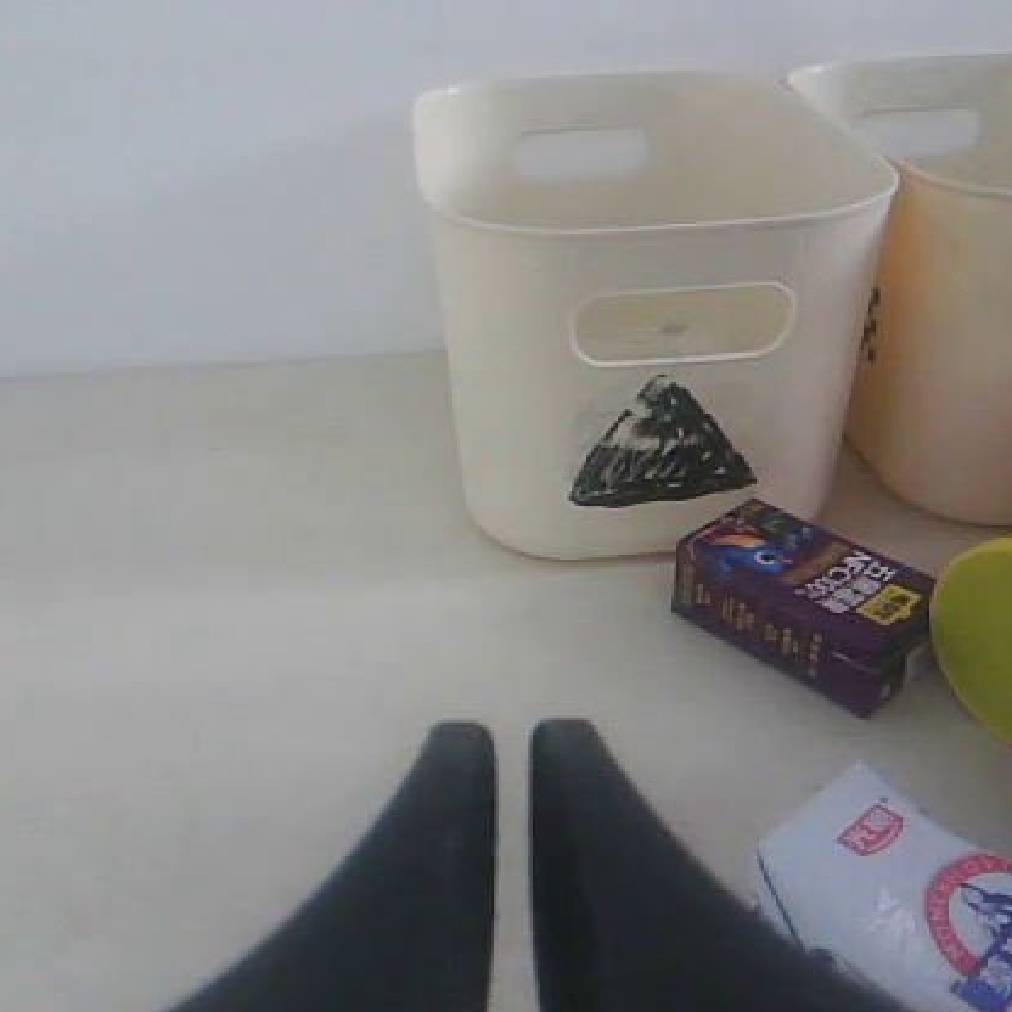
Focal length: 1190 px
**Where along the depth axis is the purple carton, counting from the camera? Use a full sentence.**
Measured from the camera, the purple carton is 0.399 m away.

